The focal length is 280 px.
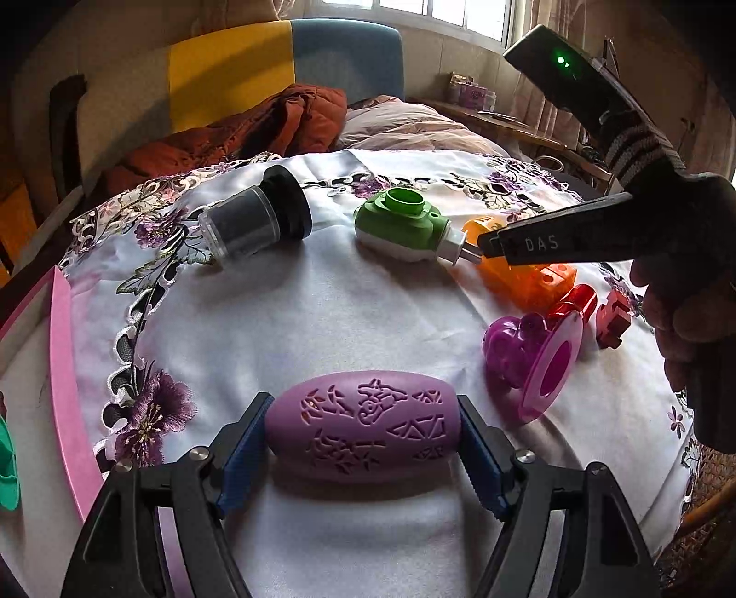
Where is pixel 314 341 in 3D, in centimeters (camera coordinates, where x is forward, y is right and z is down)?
(14.4, -2.4, 1.0)

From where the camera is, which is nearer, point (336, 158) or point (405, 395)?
point (405, 395)

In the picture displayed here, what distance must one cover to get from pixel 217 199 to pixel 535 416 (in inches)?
12.57

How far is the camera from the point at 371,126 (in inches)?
19.88

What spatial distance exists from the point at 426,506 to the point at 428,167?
37.4 cm

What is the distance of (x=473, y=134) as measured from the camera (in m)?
0.516

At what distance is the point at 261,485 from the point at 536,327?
13.8cm

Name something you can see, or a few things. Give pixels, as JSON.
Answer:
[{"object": "small dark red block", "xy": [611, 318]}]

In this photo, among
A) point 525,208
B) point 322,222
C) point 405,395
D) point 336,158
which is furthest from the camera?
point 336,158

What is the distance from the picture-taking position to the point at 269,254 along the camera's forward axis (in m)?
0.188

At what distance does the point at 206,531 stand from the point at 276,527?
51 mm

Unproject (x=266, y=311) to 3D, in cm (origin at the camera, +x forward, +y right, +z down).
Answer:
(15.4, -5.4, -0.6)

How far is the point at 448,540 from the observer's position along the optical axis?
83 mm

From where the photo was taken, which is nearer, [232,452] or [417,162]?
[232,452]

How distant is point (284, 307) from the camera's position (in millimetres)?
158

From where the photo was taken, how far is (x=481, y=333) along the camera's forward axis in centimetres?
15.7

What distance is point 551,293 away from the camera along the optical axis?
167mm

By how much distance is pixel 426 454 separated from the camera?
0.090 m
